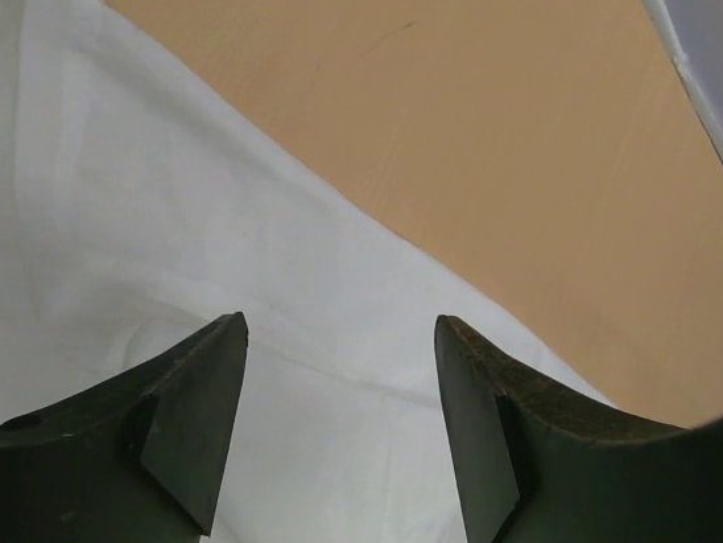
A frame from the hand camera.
1. Depth of the surface at (515,48) from the viewer?
~33.0cm
2. I'd like to know which is nearer the camera: the surface at (523,374) or the surface at (228,98).
the surface at (523,374)
3. The surface at (453,375) or the surface at (90,266): which one is nearer the camera?
the surface at (453,375)
4. Let me check the distance from the surface at (453,375) to the surface at (523,374).
~2.7cm
5. distance camera the surface at (17,328)
~17.5cm
6. Tell me the distance from the viewpoint to the surface at (388,81).
~27.0cm
